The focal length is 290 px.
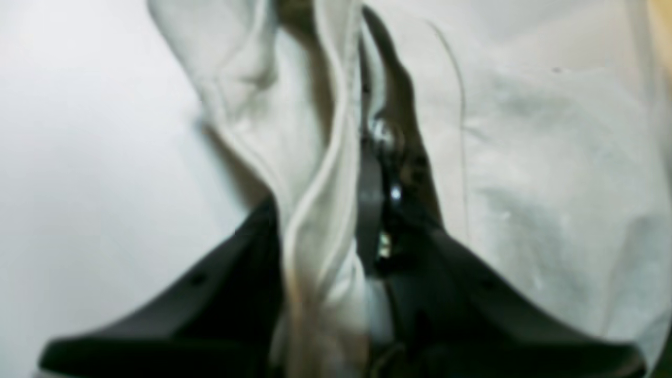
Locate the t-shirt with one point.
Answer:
(315, 173)

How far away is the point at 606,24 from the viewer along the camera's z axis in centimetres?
18.7

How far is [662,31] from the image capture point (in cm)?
22.2

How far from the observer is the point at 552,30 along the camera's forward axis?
166 millimetres
